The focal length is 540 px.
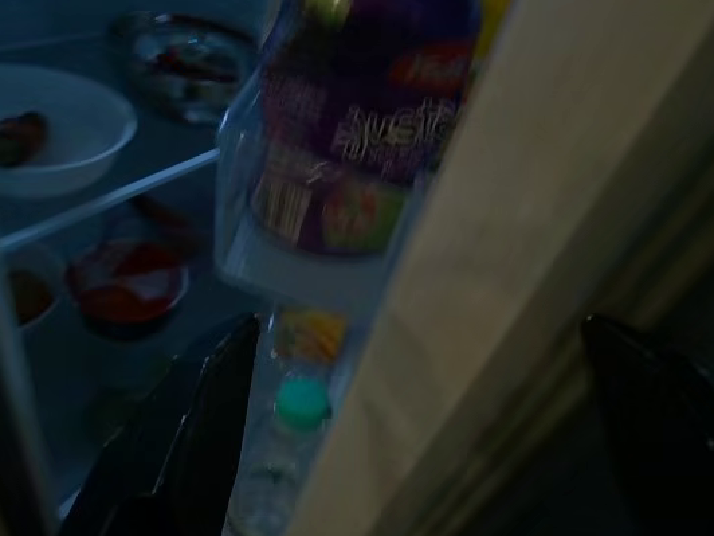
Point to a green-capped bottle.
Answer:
(299,409)

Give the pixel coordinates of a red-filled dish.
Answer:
[128, 288]

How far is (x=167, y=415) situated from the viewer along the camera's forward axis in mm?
74

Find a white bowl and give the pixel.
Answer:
[26, 122]

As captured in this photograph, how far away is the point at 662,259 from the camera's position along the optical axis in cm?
9.5

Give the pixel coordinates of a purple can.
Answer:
[367,94]

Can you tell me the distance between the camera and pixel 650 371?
0.083m

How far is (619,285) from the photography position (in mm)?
99

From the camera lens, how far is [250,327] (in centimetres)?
10.4

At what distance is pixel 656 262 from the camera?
0.095 m

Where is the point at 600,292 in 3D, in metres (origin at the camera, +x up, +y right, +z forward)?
(-0.005, 0.045, 0.097)

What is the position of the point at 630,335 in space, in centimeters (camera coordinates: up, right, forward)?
(-1.2, 4.7, 9.0)

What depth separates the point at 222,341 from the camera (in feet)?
0.301

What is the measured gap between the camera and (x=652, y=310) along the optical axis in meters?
0.099
